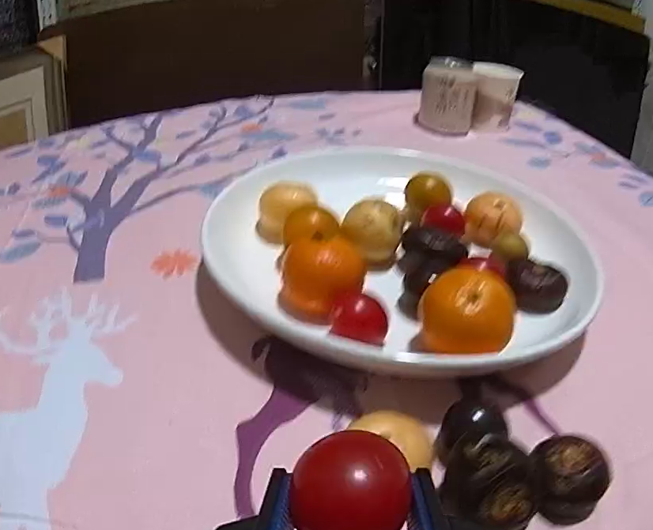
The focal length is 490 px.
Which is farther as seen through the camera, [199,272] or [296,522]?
[199,272]

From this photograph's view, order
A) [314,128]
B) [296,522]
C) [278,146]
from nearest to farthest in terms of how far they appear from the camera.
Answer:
[296,522], [278,146], [314,128]

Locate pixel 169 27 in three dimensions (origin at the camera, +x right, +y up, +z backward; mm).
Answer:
(-425, 672, -1179)

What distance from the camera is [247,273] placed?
294 mm

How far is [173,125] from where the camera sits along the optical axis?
1.918ft

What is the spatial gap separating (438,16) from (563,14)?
43.3 centimetres

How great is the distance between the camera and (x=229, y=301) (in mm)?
293

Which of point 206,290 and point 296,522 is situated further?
point 206,290

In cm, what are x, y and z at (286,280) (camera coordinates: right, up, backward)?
(-2.1, -0.8, -26.1)

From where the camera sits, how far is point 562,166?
524mm

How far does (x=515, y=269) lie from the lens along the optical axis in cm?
28.6

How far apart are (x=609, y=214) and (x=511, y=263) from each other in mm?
223

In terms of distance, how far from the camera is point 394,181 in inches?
16.18

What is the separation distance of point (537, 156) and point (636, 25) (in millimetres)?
1380

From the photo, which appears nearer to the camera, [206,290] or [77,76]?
[206,290]

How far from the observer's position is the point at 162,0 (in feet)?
3.845

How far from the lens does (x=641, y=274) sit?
344mm

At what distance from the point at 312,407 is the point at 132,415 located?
0.297 feet

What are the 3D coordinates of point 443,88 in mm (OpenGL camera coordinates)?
(135, 217, -548)

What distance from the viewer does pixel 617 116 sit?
4.890ft

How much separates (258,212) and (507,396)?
212 millimetres

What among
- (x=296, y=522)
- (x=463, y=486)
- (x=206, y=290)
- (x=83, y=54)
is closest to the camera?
(x=296, y=522)

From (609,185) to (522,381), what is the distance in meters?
0.364
